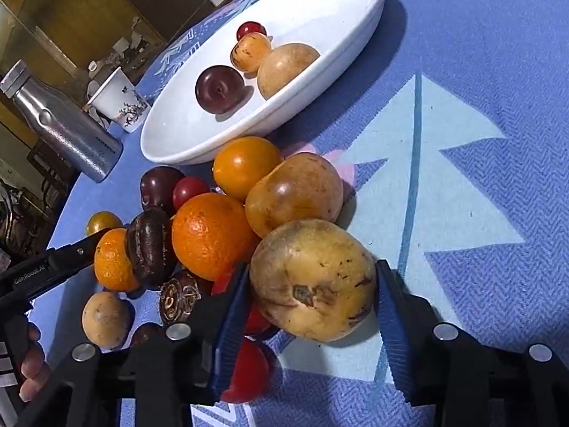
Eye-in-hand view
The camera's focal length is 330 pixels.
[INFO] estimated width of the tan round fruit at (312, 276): 0.042 meters
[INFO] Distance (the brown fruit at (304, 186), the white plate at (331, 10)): 0.221 meters
